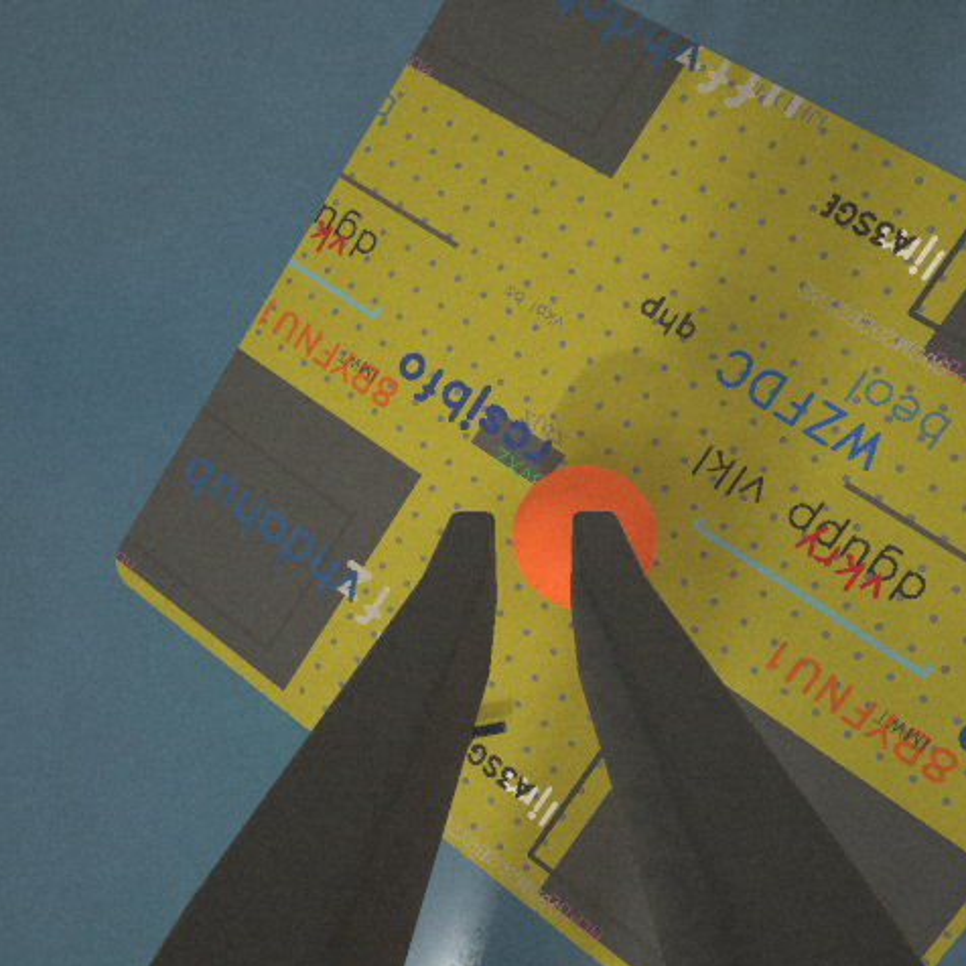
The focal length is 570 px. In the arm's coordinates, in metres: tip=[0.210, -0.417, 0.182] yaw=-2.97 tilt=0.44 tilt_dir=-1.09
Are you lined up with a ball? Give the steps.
Ball: at (553, 524)
Spot straight below the gripper: (571, 529)
Error right in the picture ≈ -0.008 m
Error up in the picture ≈ 0.001 m
Picture right, in the arm's axes = (cos(yaw), sin(yaw)) = (cos(-2.97), sin(-2.97)) = (-0.985, -0.171)
Picture up, in the arm's axes = (-sin(yaw), cos(yaw)) = (0.171, -0.985)
Move = error right × picture right + error up × picture up = -0.008 × (-0.985, -0.171) + 0.001 × (0.171, -0.985) = (0.008, 0.000) m
Target = tip + move = (0.210, -0.417) + (0.008, 0.000) = (0.218, -0.417) m
Distance to move = √(0.008² + 0.000²) = 0.008 m
Lined up (within 0.02 m)? 0.008 < 0.02, so yes
